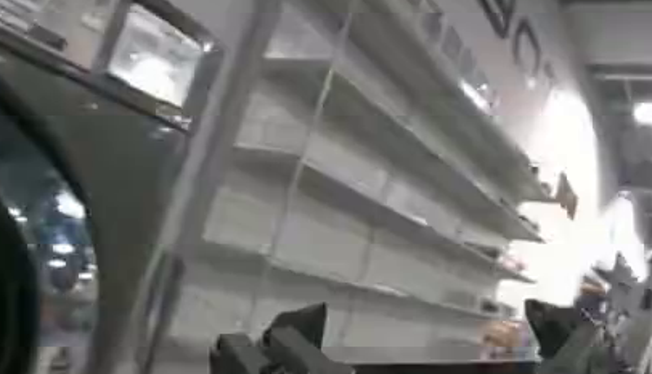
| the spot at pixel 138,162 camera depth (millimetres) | 682 |
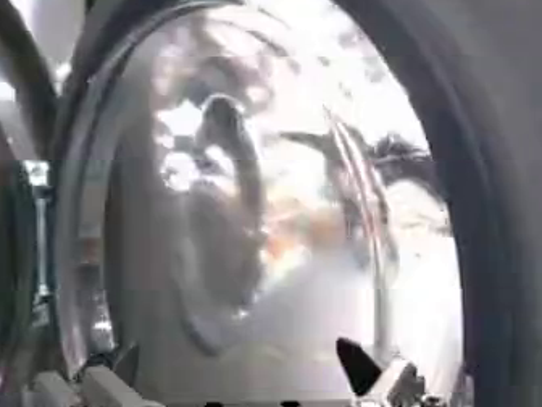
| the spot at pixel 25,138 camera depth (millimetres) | 496 |
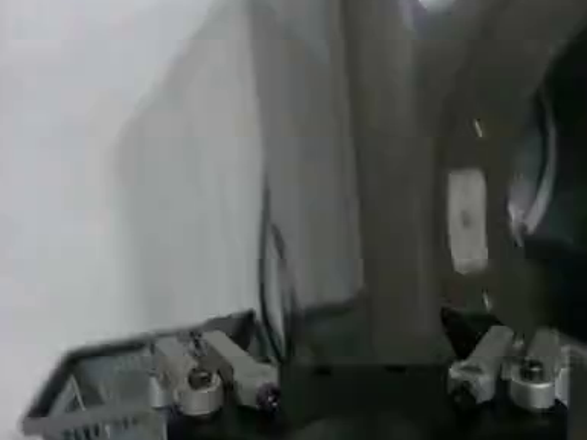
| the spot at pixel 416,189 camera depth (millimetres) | 403 |
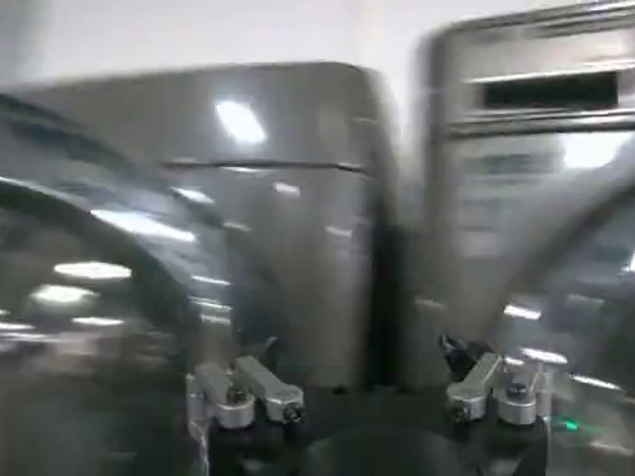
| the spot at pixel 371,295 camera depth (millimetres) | 524 |
